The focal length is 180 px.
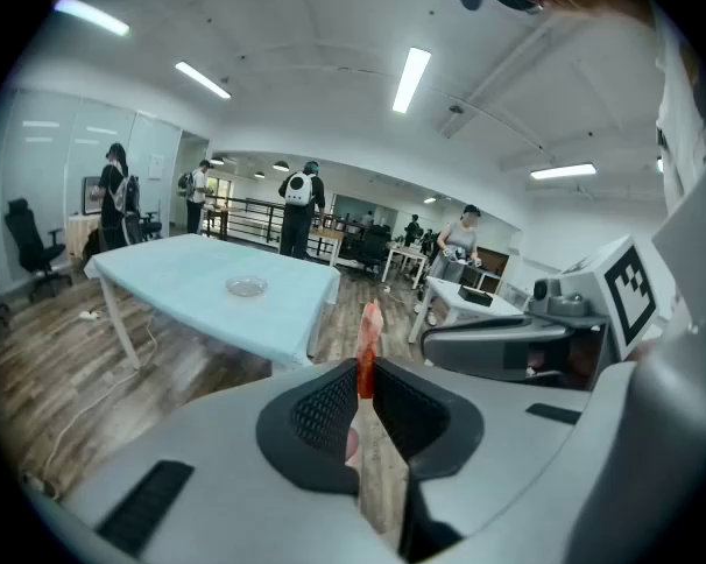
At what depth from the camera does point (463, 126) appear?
78.03 inches

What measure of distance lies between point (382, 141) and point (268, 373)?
3824 mm

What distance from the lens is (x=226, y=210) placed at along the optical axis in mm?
3051

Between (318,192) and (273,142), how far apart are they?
6.976 ft

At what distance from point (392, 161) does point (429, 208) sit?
2395mm

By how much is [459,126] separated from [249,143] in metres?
4.03

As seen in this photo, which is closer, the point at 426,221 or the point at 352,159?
the point at 352,159

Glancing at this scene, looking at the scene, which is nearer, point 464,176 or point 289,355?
point 289,355

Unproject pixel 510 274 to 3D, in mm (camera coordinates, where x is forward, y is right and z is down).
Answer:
(3157, 3554, -148)

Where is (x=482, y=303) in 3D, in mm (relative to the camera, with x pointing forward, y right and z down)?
(1104, 944, 163)

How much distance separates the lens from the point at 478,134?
213.3 cm

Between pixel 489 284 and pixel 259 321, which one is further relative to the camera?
pixel 489 284

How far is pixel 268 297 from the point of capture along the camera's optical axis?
0.62m

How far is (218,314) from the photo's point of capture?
45.8 centimetres

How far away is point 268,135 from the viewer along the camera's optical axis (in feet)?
8.98

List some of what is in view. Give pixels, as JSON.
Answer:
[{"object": "shrimp", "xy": [368, 337]}]

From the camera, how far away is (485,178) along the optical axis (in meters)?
2.82

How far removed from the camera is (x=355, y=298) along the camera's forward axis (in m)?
2.45
